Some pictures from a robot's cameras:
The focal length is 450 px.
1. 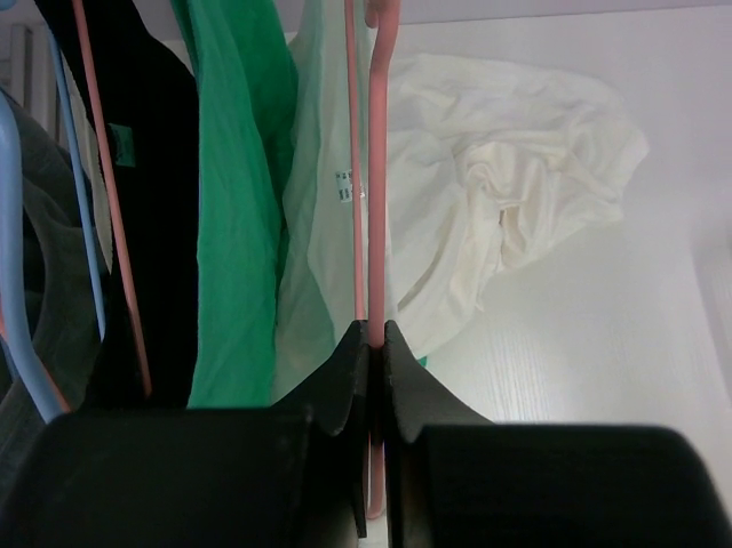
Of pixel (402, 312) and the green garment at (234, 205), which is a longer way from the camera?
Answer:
pixel (402, 312)
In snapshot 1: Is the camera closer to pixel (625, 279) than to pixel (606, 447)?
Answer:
no
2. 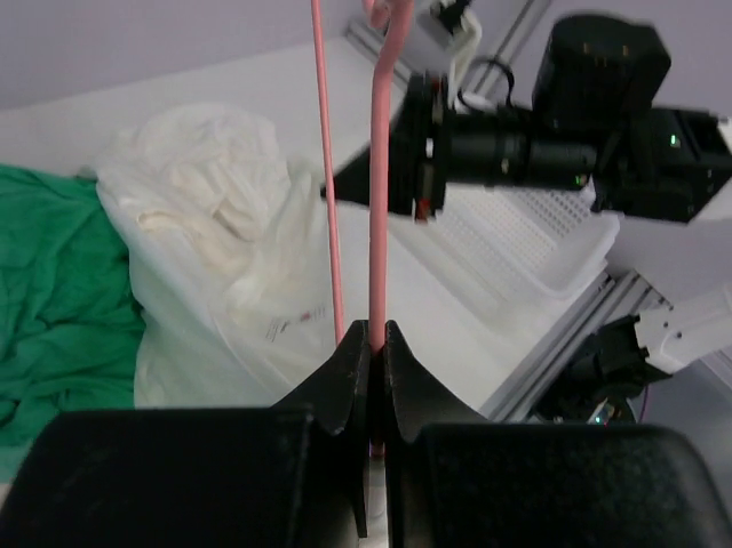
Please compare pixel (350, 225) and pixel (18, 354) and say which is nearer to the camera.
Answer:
pixel (18, 354)
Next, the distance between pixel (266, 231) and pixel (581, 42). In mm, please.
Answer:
461 mm
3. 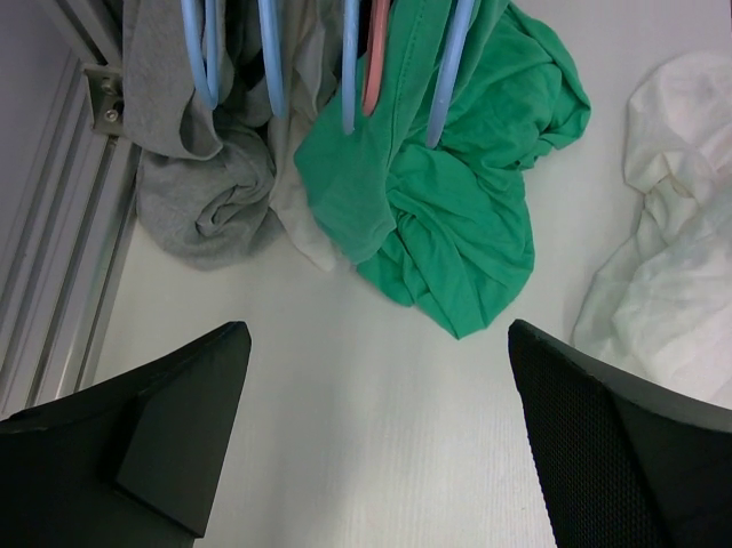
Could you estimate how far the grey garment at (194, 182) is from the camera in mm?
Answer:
364 mm
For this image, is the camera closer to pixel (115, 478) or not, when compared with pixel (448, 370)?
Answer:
yes
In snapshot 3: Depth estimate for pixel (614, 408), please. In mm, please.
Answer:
82 mm
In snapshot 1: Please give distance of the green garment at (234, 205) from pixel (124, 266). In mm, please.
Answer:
60 mm
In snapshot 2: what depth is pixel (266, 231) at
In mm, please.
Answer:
625 mm
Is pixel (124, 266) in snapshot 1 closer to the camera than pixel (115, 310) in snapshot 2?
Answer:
yes
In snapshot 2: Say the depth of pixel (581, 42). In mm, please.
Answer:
257 mm
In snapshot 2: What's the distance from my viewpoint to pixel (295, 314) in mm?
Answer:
575 mm
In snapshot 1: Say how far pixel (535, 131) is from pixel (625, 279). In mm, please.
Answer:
203 mm
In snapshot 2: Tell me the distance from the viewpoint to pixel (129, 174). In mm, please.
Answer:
522 mm
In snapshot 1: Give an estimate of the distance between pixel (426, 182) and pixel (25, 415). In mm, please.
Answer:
355 mm
